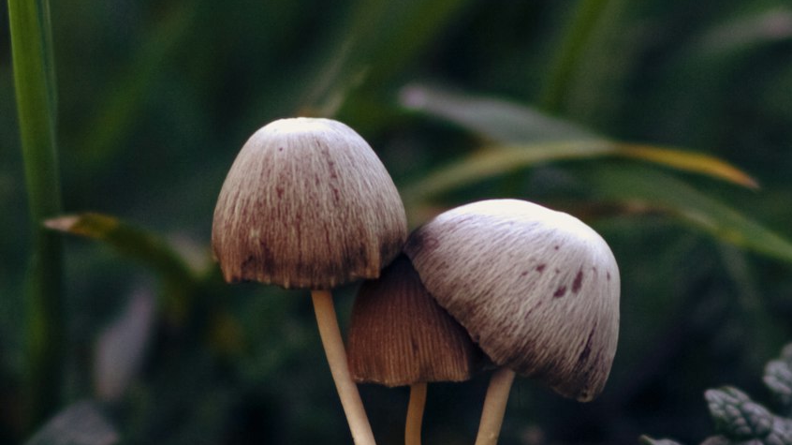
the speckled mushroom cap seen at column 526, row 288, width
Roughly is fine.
It's about 26 mm across.
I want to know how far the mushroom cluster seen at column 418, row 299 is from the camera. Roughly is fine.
179 mm.
